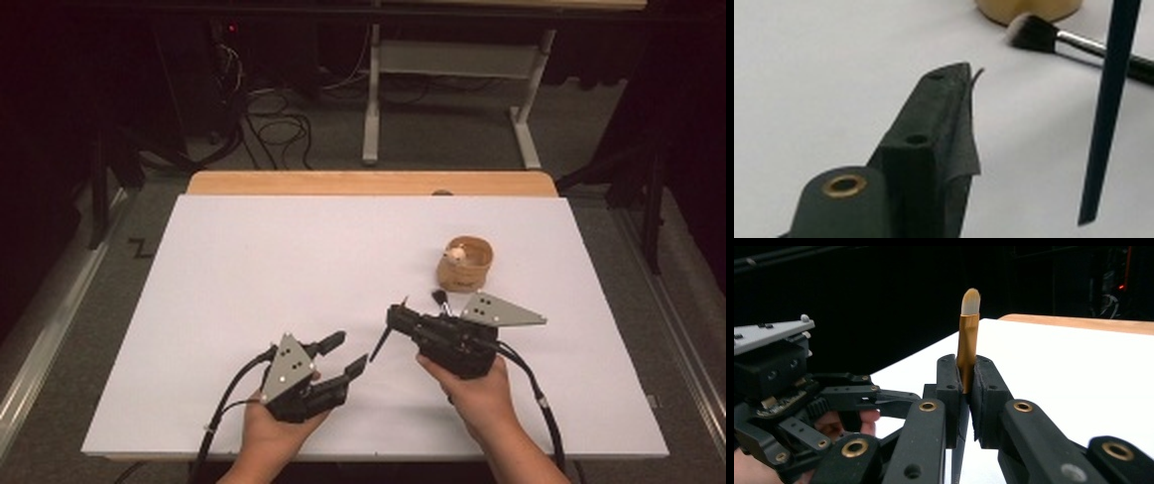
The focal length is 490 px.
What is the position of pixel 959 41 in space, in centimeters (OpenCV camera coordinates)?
(1.1, -5.1, 32.2)

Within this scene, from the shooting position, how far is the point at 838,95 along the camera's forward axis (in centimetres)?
28.1

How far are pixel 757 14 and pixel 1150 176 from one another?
29.0cm

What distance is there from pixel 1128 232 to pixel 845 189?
151 mm

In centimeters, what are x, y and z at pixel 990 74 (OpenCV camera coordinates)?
(2.9, -2.6, 28.7)

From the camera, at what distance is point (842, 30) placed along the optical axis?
343 millimetres

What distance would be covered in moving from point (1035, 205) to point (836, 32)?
197 millimetres

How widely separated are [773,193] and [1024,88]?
13.6 cm

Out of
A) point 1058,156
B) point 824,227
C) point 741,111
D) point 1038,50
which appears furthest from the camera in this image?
point 1038,50

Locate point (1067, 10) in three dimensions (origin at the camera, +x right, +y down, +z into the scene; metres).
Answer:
(0.086, -0.076, 0.328)

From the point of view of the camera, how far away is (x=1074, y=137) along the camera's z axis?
238 millimetres

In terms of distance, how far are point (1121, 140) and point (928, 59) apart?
0.130 meters

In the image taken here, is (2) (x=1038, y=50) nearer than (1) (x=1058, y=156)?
No

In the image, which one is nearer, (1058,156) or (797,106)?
(1058,156)

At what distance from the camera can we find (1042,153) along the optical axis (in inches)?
9.08

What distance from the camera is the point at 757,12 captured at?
369 mm

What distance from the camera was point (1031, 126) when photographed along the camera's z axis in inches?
9.73

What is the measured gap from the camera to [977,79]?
284 mm

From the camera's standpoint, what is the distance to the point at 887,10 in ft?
1.197

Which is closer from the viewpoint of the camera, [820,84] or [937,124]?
[937,124]

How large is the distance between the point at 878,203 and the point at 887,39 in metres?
0.270

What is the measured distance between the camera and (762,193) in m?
0.224

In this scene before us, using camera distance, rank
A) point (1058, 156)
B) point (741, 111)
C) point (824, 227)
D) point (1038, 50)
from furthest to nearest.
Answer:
point (1038, 50) > point (741, 111) > point (1058, 156) > point (824, 227)
